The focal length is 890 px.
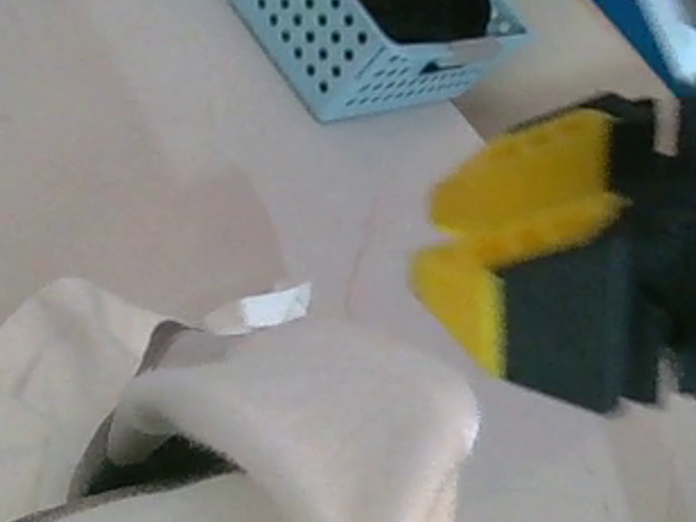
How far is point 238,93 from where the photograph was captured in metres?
0.571

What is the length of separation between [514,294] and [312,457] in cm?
15.6

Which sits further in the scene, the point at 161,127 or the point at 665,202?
the point at 161,127

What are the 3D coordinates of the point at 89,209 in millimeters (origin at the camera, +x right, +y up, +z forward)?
(-127, 25, 443)

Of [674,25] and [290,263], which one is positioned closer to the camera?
[674,25]

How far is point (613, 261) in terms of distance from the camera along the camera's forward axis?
0.216 metres

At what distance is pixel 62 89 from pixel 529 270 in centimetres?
33.6

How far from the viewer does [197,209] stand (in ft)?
1.597

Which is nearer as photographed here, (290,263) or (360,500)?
(360,500)

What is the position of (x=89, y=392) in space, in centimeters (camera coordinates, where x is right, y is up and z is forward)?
(-11.0, -5.6, 38.1)

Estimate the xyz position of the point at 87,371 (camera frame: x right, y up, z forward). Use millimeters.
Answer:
(-112, -48, 387)

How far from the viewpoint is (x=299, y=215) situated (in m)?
0.535

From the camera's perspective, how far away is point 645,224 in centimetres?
22.0

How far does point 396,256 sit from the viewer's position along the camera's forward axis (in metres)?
0.568

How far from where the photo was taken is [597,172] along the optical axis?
26.8 centimetres

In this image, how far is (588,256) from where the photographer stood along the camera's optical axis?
217mm

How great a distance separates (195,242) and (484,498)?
0.210 metres

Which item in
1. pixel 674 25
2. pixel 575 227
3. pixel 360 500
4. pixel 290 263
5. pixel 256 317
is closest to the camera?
pixel 360 500

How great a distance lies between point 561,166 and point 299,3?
352mm

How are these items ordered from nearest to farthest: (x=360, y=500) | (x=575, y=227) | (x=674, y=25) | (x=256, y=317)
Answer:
(x=360, y=500), (x=674, y=25), (x=575, y=227), (x=256, y=317)

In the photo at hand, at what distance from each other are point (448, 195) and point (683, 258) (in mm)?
88

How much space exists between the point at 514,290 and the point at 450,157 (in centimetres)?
46.2

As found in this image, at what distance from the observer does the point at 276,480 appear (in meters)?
0.078
